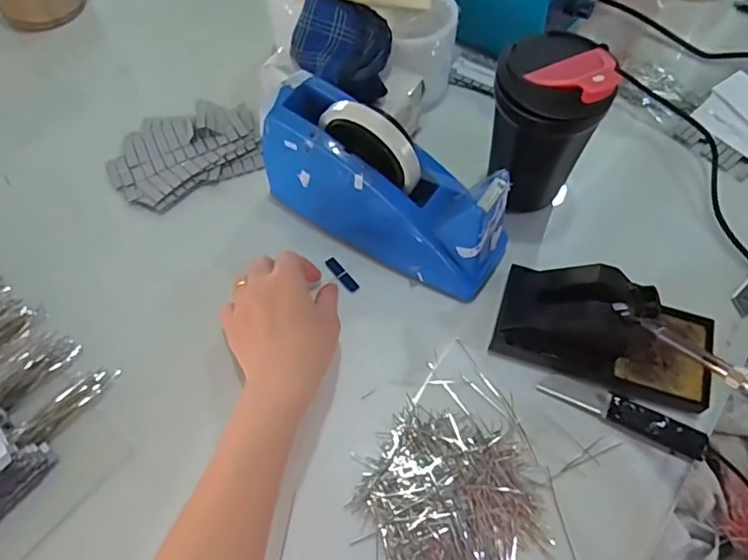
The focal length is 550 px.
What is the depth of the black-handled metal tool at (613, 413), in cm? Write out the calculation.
Edge pixels: (546, 377), (707, 450)
Physical size across the line of sight ≈ 13.1 cm
Size in pixels = √((707 - 546)² + (450 - 377)²) = 177 px
Depth = focal length · physical size / size in pixels = 550 · 13.1 / 177 = 40.7 cm
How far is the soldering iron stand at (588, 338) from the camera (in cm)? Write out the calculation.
Edge pixels: (500, 306), (711, 374)
Physical size across the line of sight ≈ 16.4 cm
Size in pixels = √((711 - 500)² + (374 - 306)²) = 222 px
Depth = focal length · physical size / size in pixels = 550 · 16.4 / 222 = 40.6 cm
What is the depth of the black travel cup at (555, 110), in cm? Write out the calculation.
Edge pixels: (605, 47), (507, 211)
Physical size across the line of sight ≈ 15.5 cm
Size in pixels = √((605 - 507)² + (211 - 47)²) = 191 px
Depth = focal length · physical size / size in pixels = 550 · 15.5 / 191 = 44.6 cm
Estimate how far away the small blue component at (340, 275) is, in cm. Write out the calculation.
Edge pixels: (327, 259), (355, 291)
Physical size across the line of sight ≈ 3.6 cm
Size in pixels = √((355 - 327)² + (291 - 259)²) = 43 px
Depth = focal length · physical size / size in pixels = 550 · 3.6 / 43 = 46.0 cm
